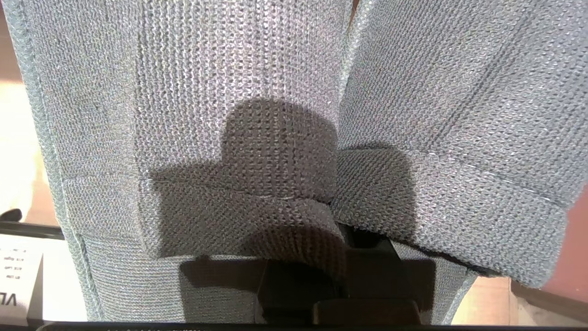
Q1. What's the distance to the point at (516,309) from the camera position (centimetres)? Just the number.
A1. 60.2

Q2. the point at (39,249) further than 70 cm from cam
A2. No.

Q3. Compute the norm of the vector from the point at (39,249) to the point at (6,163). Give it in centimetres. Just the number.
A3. 38.7

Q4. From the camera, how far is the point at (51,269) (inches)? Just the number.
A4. 13.5

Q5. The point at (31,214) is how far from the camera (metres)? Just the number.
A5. 0.576

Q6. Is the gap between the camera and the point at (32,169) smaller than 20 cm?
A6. No.

